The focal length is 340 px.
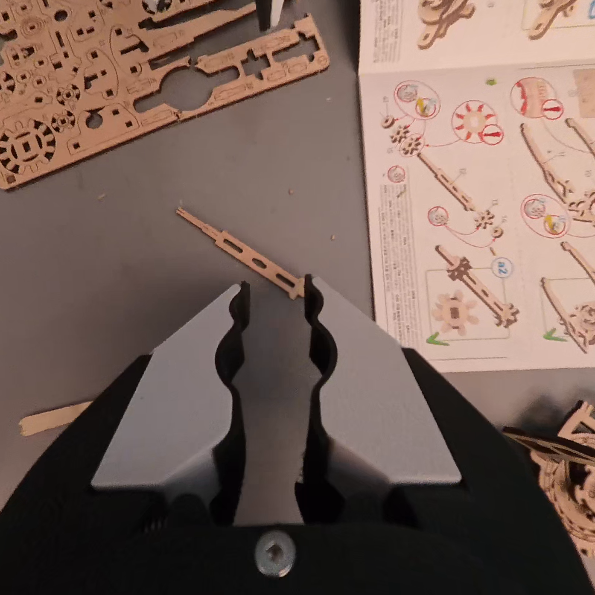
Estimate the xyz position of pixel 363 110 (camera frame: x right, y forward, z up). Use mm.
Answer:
(33, 181, 94)

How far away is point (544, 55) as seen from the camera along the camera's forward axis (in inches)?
7.34

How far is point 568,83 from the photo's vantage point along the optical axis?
0.604 ft

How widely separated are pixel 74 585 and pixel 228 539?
0.021 metres

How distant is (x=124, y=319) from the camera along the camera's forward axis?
165mm

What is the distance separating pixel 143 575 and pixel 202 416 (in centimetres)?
3.1

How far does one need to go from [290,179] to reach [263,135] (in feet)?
0.091

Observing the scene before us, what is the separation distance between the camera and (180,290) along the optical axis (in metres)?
0.168

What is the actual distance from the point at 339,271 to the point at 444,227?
5.5 cm

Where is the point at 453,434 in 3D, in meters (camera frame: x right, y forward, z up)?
(0.032, 0.072, -0.029)

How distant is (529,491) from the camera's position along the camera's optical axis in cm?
6.2

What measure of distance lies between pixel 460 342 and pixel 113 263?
0.569 feet

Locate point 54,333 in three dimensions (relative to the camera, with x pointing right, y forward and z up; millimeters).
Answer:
(-121, 163, -18)

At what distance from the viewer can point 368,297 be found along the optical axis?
16.9cm

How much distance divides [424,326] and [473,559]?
0.406ft

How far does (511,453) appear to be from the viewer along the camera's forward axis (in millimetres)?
69

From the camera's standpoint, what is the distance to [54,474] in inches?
2.40

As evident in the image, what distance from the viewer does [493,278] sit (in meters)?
0.170
